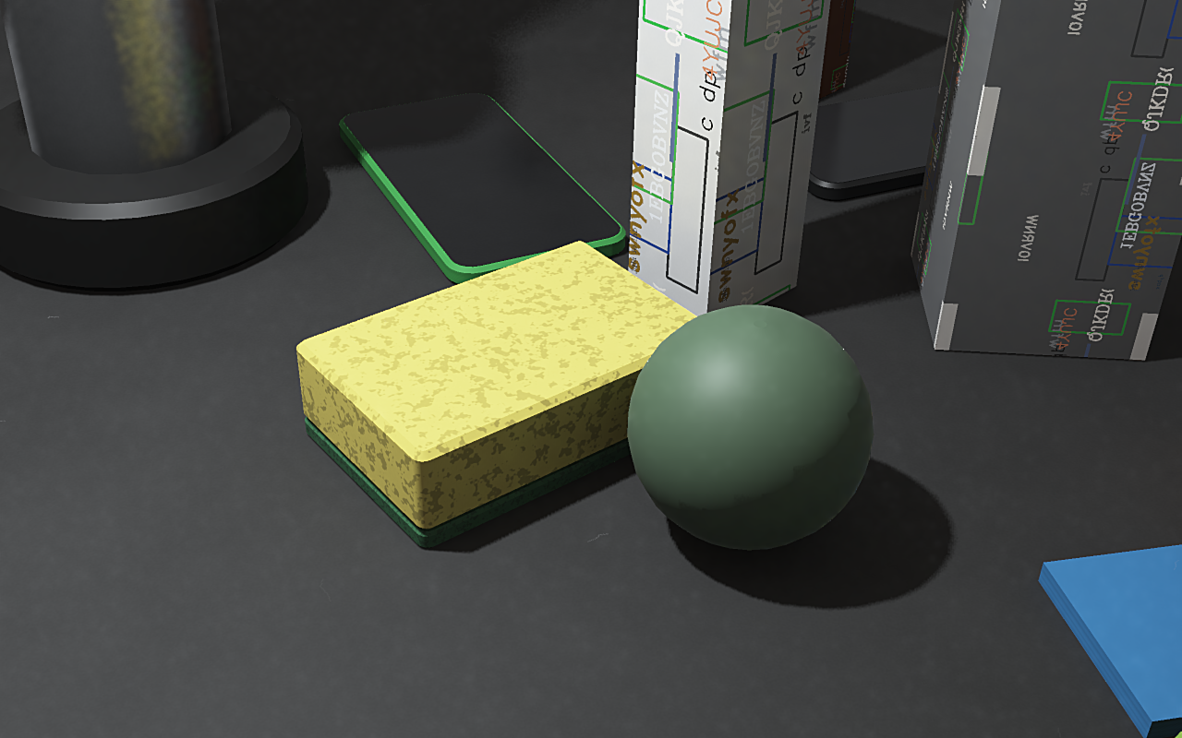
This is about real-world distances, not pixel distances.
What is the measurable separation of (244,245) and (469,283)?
0.360ft

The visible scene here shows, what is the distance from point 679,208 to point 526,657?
173 mm

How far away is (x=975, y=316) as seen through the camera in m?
0.471

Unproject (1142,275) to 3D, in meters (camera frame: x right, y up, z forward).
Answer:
(0.179, 0.030, 0.458)

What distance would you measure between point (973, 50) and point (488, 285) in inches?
6.68

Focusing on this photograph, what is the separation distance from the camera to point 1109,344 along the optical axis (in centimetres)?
47.4

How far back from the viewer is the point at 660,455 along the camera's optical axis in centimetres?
36.5

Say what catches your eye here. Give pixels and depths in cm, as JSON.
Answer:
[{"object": "phone", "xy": [476, 184], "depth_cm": 55.6}, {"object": "ball", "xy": [750, 427], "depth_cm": 35.3}]

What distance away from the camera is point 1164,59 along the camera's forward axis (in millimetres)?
417

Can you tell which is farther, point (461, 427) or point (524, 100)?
point (524, 100)

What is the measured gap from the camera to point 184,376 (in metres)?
0.458

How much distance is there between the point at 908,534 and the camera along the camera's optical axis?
1.316ft

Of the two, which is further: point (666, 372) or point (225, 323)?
point (225, 323)

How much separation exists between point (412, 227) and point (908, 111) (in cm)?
23.4

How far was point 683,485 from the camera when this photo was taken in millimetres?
363

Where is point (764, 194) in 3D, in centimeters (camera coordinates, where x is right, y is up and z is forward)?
(5.8, 5.9, 47.2)

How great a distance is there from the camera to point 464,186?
1.821 ft

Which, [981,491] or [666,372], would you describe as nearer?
[666,372]
